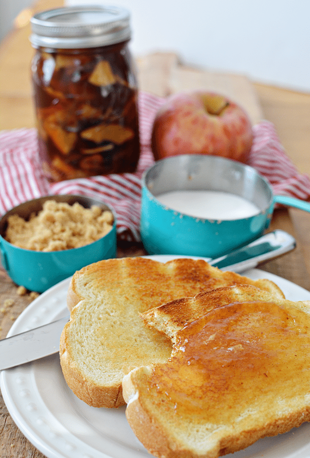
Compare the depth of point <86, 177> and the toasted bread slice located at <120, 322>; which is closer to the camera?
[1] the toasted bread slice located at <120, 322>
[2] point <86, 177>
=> 1
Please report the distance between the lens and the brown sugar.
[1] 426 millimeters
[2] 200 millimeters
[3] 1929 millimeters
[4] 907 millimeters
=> 1
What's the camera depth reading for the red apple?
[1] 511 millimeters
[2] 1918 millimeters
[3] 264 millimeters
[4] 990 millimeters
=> 1
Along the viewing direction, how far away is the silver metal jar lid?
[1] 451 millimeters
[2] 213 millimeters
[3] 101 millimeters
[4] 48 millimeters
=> 1
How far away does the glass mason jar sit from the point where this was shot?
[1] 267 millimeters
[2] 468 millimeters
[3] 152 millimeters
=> 2
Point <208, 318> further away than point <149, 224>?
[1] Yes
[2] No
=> 2
